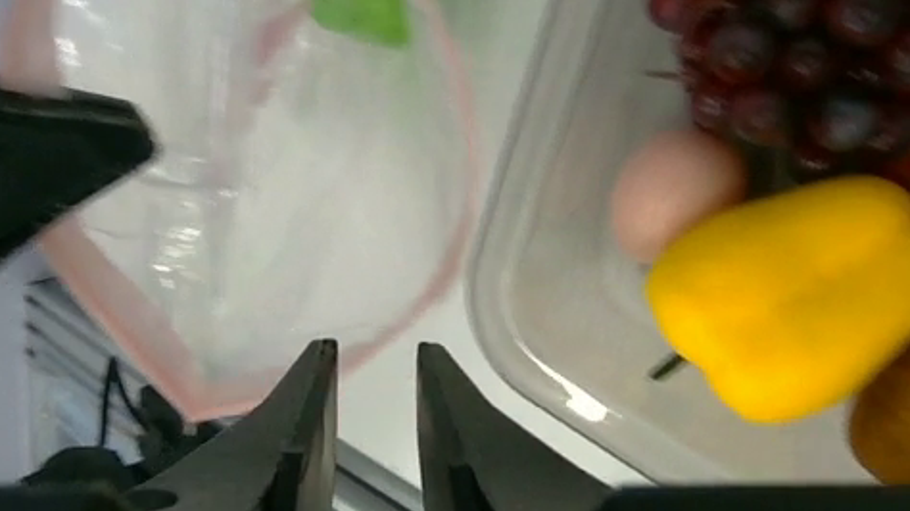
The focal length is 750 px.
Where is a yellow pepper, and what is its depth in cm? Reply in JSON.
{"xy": [791, 292], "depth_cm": 23.8}
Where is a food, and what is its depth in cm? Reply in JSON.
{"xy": [686, 175], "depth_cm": 28.2}
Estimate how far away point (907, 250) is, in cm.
23.0
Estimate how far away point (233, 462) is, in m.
0.089
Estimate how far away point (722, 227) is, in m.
0.259
